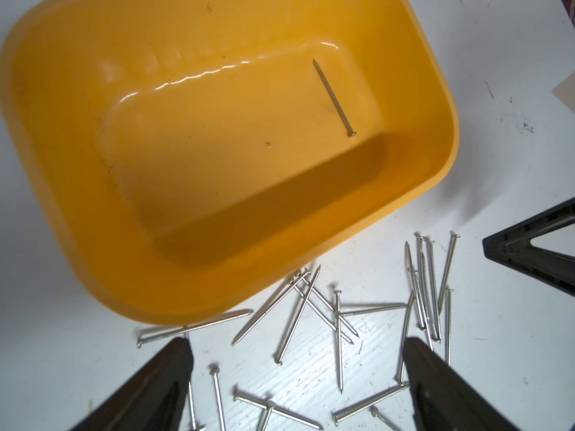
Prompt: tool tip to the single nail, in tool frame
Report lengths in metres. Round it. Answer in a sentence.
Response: The single nail is 0.03 m to the right, 0.07 m up and 0.18 m forward.

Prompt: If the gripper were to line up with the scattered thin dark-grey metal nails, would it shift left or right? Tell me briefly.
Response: Right, as far as I can tell.

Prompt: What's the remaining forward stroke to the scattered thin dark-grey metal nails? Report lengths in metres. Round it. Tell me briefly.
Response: 0.07 m forward.

